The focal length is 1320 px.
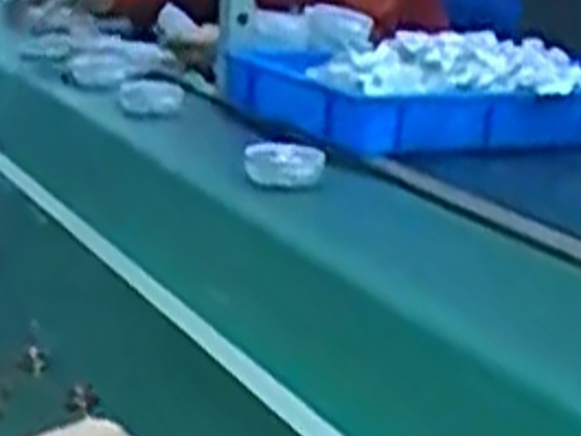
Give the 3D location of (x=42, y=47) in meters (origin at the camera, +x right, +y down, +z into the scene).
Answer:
(-0.480, -0.332, 2.525)

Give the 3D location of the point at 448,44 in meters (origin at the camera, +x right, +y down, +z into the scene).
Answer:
(0.213, -0.235, 1.810)

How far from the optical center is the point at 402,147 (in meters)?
1.60

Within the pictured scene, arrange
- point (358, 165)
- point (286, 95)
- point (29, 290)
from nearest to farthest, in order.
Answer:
point (29, 290), point (358, 165), point (286, 95)

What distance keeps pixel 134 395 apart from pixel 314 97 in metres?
0.65

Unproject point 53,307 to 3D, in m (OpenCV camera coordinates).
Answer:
(-0.197, 0.075, 1.086)

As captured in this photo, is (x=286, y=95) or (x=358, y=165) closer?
(x=358, y=165)

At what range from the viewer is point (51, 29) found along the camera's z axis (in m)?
2.51

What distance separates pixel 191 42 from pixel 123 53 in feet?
0.74

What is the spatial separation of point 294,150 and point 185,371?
1.439ft

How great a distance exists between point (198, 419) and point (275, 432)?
76mm

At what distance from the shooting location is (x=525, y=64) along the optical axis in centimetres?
176.3

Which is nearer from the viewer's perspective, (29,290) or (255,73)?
(29,290)

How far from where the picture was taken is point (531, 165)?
1.76m

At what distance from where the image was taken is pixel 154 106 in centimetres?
195.4

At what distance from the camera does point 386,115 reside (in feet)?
5.26

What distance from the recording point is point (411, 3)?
7.314ft

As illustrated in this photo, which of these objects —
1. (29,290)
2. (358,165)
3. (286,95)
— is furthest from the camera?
(286,95)

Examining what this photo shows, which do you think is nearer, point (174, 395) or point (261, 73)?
point (174, 395)

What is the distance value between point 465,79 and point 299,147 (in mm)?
312

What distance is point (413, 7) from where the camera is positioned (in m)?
2.23

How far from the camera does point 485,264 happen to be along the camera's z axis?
5.317 ft

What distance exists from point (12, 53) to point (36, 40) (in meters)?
0.06
